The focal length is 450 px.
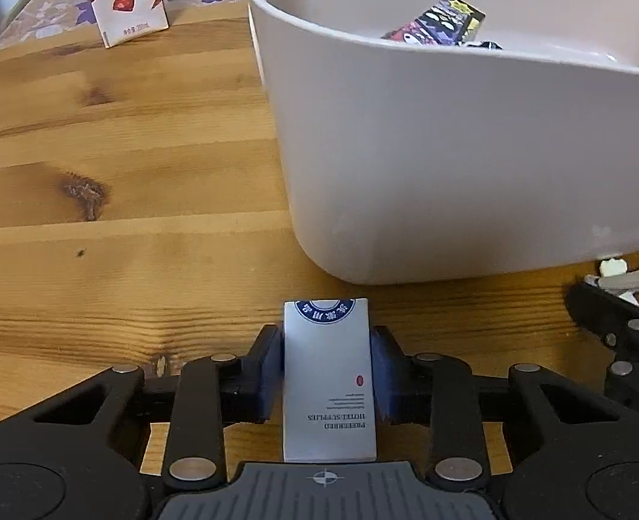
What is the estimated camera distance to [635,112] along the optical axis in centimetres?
8.7

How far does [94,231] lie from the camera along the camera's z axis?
0.201 meters

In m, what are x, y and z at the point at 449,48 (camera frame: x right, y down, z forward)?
(0.025, -0.040, 0.076)

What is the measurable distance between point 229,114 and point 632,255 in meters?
0.231

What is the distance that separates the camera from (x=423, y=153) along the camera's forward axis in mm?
103

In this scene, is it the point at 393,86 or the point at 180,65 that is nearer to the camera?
the point at 393,86

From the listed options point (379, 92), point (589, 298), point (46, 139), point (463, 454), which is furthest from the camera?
point (46, 139)

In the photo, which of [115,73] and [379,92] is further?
[115,73]

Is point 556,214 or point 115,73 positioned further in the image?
point 115,73

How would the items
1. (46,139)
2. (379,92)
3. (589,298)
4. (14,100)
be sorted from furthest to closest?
(14,100) → (46,139) → (589,298) → (379,92)

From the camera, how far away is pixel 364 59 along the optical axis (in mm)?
81

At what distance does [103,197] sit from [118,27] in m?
0.164

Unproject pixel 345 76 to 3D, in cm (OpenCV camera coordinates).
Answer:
(0.5, -3.8, 8.7)

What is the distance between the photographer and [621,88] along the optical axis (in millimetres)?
81

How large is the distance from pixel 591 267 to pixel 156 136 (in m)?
0.237

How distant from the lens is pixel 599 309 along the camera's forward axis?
15.1 cm

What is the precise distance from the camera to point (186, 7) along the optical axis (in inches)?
12.73

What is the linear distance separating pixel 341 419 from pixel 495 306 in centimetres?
8.6

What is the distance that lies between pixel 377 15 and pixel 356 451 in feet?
0.826

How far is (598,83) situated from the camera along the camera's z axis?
8.0 centimetres

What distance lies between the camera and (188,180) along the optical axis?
0.218 m

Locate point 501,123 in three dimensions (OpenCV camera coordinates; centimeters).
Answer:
(4.1, -3.0, 9.3)

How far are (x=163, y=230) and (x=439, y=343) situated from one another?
132mm
